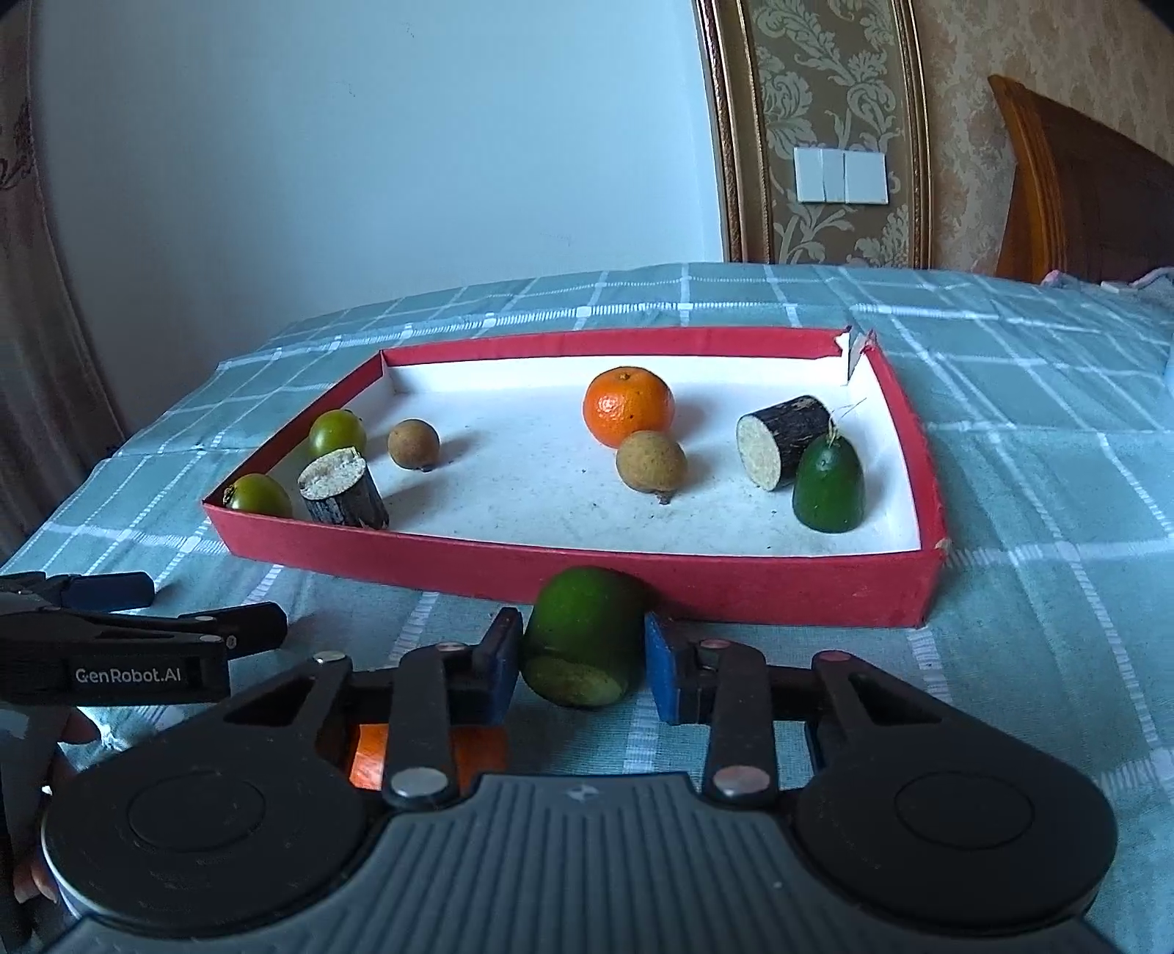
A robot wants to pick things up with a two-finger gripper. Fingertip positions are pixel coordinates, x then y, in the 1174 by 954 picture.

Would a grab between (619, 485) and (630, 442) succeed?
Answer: No

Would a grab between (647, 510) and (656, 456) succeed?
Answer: Yes

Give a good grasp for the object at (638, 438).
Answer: [[584, 476], [725, 482]]

